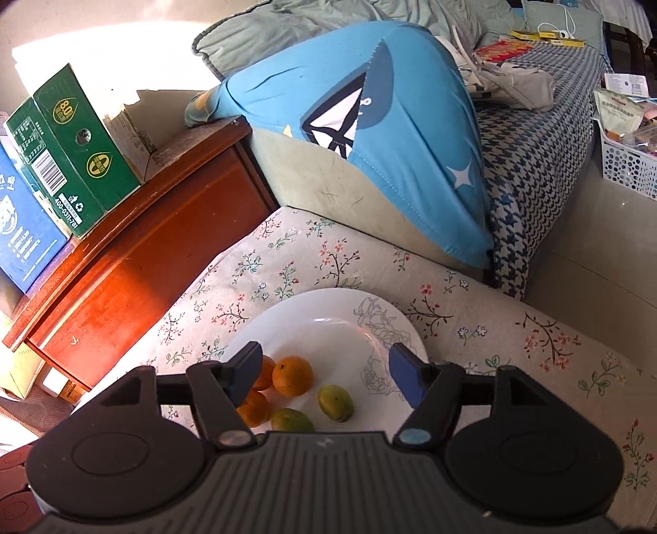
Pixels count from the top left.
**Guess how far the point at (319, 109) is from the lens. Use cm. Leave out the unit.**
24.6

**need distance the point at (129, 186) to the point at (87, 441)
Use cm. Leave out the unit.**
35.3

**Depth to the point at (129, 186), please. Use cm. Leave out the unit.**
30.6

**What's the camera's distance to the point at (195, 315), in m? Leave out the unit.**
0.379

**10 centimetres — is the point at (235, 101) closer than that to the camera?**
no

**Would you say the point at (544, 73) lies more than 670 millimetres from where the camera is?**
no

